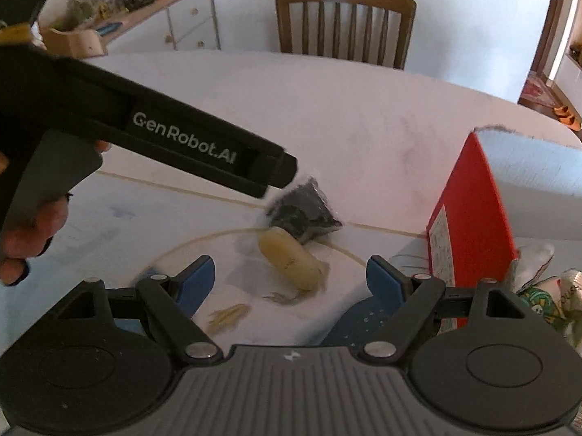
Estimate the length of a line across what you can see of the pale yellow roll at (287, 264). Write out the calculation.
Physical span ≈ 2.6 cm
Opposite edges: (279, 275), (302, 246)
Apparent span = √((302 - 279)² + (275 - 246)²) = 37 px
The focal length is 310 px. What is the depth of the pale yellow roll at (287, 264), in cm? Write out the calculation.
Depth = focal length · physical span / apparent span = 310 · 2.6 / 37 = 21.8 cm
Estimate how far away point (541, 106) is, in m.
1.722
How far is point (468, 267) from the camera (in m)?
0.152
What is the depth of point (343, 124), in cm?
34.3
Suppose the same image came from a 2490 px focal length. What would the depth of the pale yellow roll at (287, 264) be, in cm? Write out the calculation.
Depth = focal length · physical span / apparent span = 2490 · 2.6 / 37 = 175.0 cm
